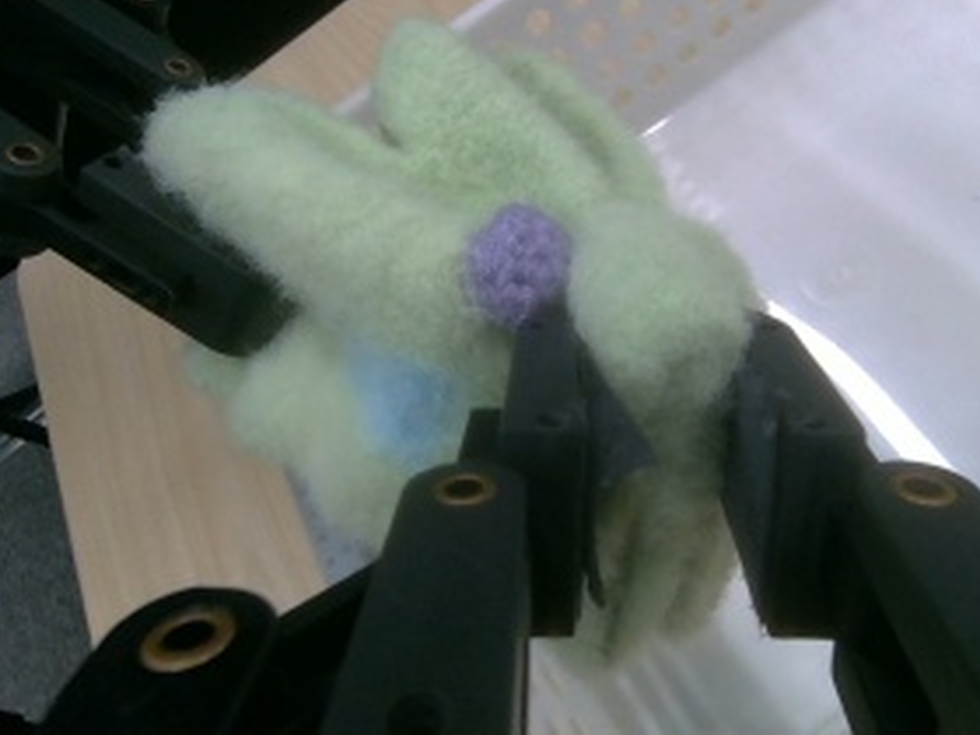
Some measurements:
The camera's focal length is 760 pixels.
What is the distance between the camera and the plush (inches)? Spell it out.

four inches

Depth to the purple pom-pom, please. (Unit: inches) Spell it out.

three inches

